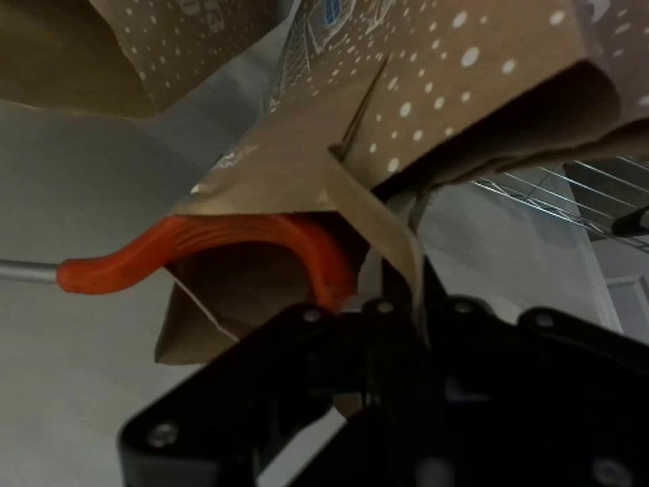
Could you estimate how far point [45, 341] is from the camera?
About 47.4 centimeters
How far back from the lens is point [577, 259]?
About 113.2 centimeters
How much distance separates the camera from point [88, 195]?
About 57.1 centimeters
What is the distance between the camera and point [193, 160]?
About 68.4 centimeters
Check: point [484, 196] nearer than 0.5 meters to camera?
Nope
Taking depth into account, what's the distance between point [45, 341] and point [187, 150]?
About 32.0 centimeters
